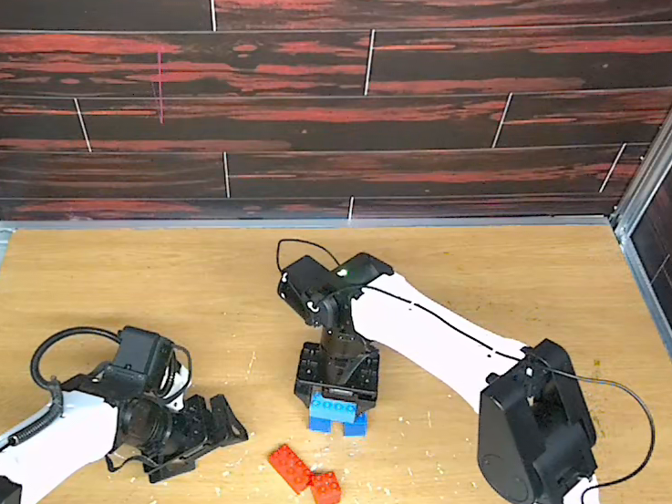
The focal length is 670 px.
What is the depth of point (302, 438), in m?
0.958
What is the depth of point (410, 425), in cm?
97.0
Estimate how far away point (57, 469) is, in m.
0.565
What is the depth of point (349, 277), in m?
0.715
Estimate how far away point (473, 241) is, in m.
1.206
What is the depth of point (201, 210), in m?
1.237
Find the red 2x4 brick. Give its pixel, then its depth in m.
(294, 472), 0.910 m
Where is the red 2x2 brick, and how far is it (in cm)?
(327, 489), 87.4 cm
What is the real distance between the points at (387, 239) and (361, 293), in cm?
53.8
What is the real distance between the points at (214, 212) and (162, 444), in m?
0.570
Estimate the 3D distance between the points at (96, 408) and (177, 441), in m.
0.183
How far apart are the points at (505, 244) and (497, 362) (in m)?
0.667
